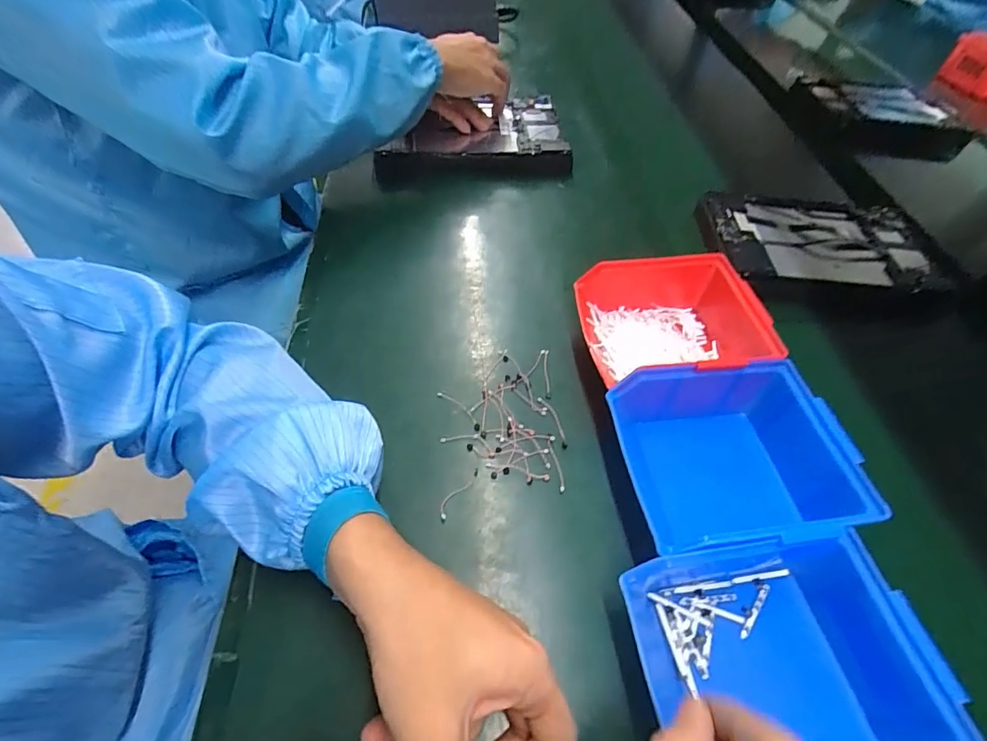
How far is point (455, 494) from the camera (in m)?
0.329
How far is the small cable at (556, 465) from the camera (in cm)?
34.5
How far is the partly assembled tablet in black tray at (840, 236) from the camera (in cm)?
51.2
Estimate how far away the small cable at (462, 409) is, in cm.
37.4
